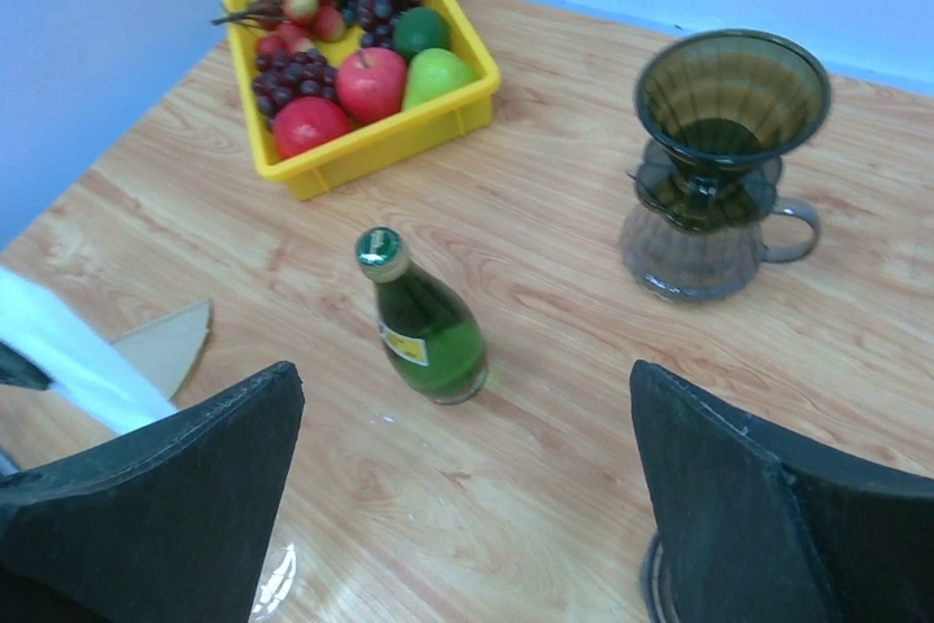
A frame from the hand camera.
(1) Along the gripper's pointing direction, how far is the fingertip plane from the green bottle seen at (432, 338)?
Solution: The green bottle seen at (432, 338) is 12.7 cm ahead.
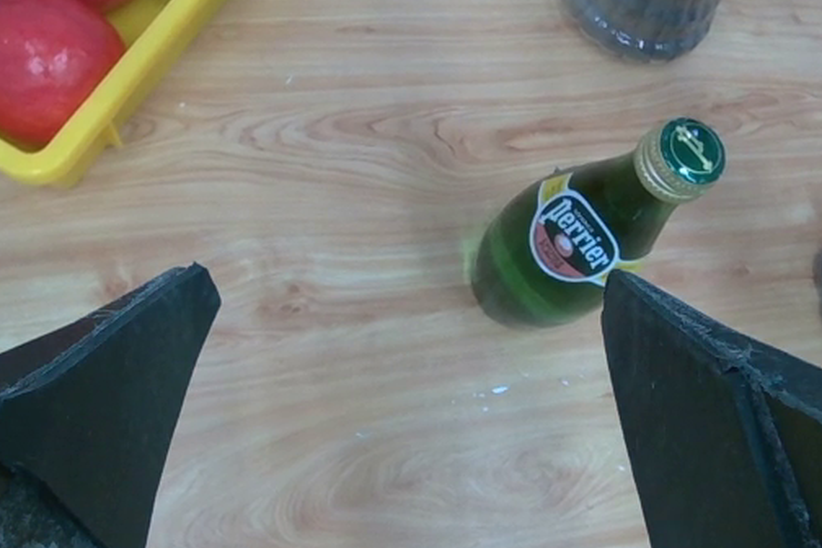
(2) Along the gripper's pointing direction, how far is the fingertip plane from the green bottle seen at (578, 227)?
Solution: The green bottle seen at (578, 227) is 9.2 cm ahead.
